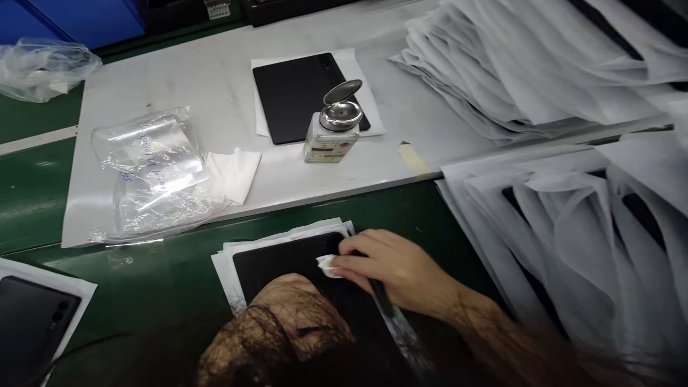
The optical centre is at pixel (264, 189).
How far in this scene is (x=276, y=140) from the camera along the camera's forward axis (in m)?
0.279

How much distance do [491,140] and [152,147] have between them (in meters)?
0.476

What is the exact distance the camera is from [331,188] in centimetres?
24.9

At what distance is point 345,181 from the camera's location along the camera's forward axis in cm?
25.0

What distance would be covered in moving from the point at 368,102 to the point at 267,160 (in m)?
0.209

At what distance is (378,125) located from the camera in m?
0.267

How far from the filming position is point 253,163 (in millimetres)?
268

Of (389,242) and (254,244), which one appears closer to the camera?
(389,242)

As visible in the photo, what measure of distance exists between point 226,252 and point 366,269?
177 millimetres

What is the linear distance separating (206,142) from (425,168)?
34.0 centimetres

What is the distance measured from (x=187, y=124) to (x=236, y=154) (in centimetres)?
12.7

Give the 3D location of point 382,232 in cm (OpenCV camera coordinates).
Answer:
(13.6, 6.6, 19.6)

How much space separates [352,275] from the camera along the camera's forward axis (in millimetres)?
194

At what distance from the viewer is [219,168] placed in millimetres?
276

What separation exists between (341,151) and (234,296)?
294mm

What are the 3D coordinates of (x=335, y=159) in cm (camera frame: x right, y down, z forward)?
(10.2, -5.6, 24.5)

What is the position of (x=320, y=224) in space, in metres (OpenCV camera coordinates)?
(0.083, 0.068, 0.251)

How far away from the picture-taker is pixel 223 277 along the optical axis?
244mm

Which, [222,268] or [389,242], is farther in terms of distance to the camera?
[222,268]

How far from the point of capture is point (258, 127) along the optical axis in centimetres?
29.2
